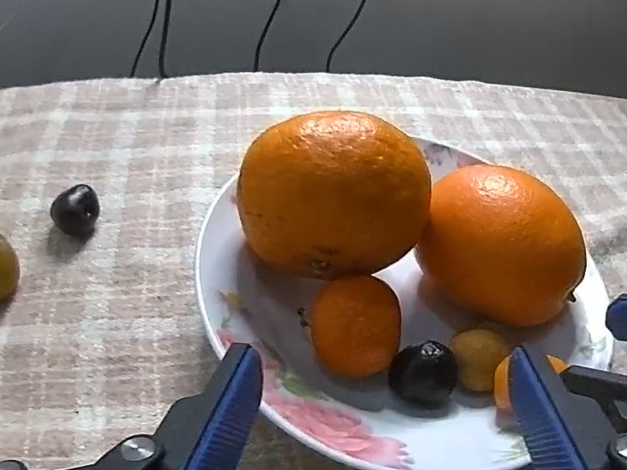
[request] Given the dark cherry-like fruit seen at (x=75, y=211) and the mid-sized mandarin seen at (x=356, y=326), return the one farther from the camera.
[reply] The dark cherry-like fruit
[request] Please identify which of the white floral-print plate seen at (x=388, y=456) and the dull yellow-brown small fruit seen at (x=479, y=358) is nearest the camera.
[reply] The white floral-print plate
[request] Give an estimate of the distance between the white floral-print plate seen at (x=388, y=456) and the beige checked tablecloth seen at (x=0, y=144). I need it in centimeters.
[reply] 27.8 cm
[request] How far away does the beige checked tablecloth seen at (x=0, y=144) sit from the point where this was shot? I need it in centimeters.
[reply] 22.5 cm
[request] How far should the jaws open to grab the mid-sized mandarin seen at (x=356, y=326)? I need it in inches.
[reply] 1.3 in
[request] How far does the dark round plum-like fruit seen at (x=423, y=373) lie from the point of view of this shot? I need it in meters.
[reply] 0.171 m
